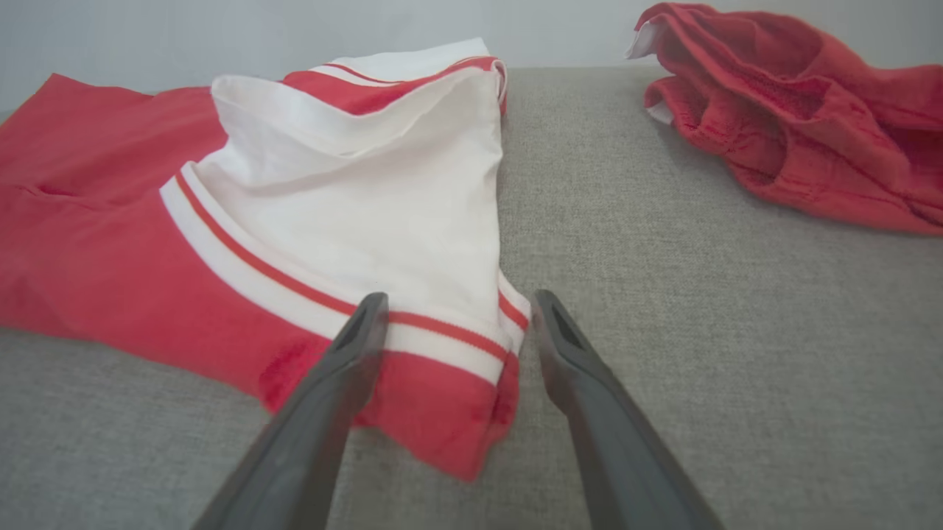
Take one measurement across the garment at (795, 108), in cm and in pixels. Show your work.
Actual size: about 6.1 cm
Edges: (767, 200), (820, 31)
Size in the image = sqrt((820 - 767)^2 + (200 - 31)^2) = 177 px
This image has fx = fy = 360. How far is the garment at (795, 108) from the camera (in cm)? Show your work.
Depth = focal length * actual size / size in the image = 360 * 6.1 / 177 = 12.4 cm
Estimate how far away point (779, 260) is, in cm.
13.3
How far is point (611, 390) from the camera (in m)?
0.076
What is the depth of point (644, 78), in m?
0.257
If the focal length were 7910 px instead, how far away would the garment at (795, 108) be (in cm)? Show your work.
Depth = focal length * actual size / size in the image = 7910 * 6.1 / 177 = 272.6 cm
